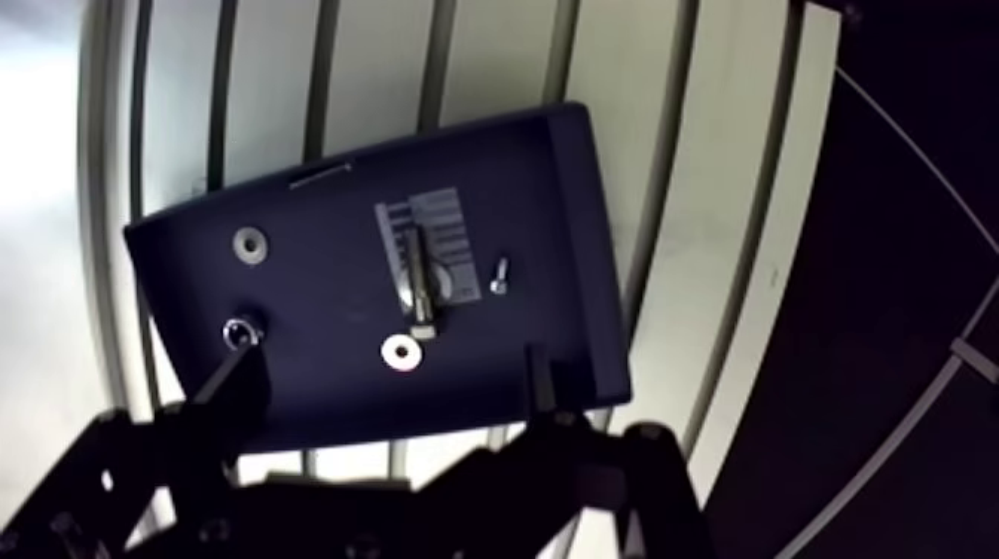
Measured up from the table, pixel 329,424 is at 16 millimeters.
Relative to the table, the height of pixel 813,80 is 0 millimeters.
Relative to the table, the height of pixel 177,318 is 18 millimeters.
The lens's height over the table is 239 millimeters.
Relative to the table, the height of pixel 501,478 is 156 millimeters.
